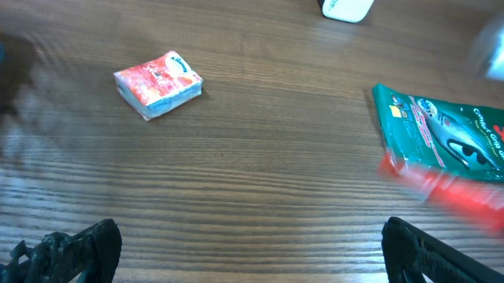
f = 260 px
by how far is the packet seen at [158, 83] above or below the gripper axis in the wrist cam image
13 millimeters up
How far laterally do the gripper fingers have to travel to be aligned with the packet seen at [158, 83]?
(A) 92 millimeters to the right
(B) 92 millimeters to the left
B
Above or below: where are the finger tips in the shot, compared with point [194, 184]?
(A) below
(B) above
A
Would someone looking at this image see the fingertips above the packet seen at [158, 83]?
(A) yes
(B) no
B
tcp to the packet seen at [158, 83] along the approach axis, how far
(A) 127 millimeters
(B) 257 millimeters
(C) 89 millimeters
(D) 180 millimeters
D
